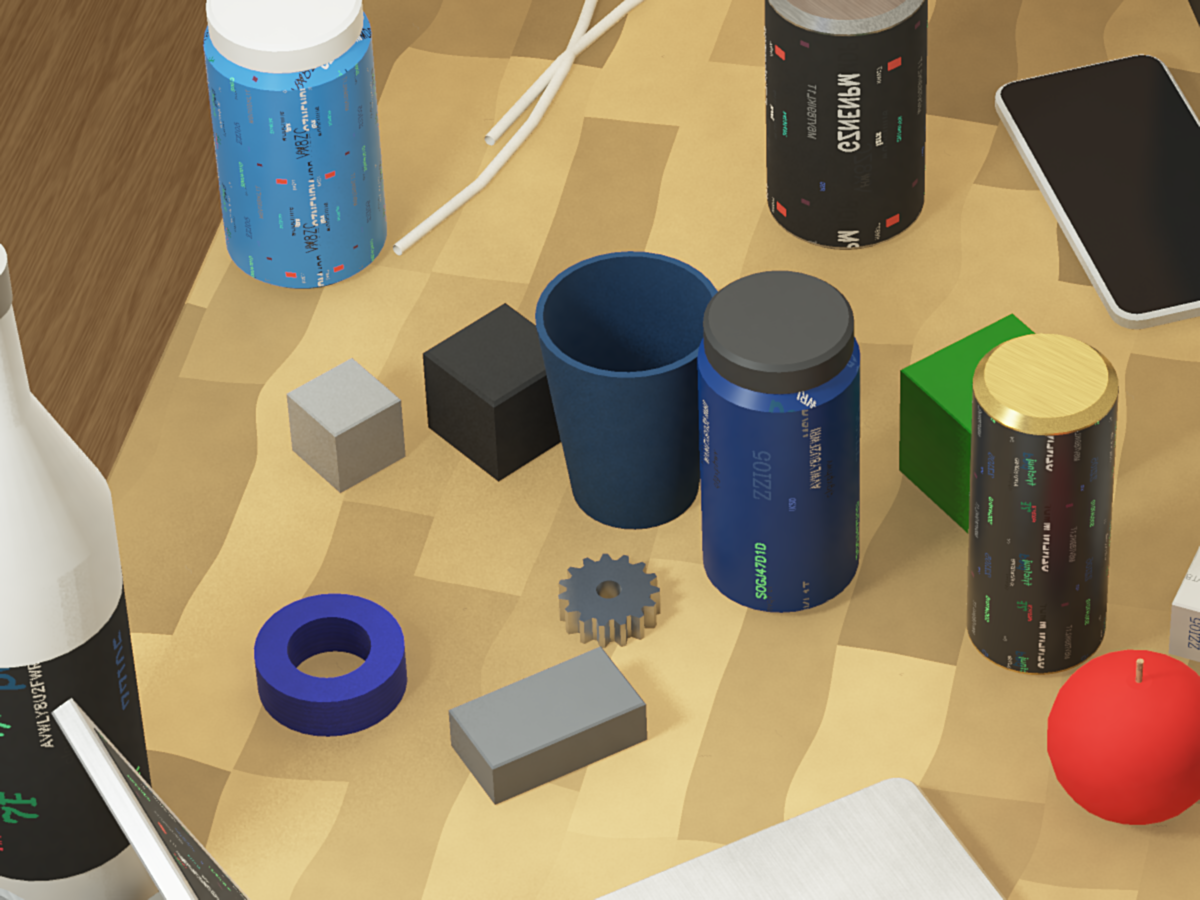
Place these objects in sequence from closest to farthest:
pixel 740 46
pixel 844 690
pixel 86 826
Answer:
pixel 86 826, pixel 844 690, pixel 740 46

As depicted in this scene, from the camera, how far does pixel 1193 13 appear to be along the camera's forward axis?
217.3cm

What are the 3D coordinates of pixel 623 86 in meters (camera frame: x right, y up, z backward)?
(0.010, 0.157, -2.149)

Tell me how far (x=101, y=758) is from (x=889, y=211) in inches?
22.75

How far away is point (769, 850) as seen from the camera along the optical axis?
1.81 m

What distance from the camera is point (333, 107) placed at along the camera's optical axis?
199.3 centimetres

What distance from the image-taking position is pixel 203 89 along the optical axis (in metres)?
3.22

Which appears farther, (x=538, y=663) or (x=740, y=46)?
(x=740, y=46)

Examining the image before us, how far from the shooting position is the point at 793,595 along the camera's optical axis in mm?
1902

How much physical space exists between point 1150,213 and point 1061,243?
0.04 m

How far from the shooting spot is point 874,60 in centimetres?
199.4

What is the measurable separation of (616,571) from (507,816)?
122 mm

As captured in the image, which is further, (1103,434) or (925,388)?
(925,388)

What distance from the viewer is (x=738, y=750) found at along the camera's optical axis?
186.5cm

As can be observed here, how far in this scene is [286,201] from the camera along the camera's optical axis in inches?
79.51

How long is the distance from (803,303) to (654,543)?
14.4cm

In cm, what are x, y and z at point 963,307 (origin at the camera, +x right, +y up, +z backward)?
(14.9, 5.8, -204.0)

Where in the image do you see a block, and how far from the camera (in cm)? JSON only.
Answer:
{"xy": [492, 393], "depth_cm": 194.8}
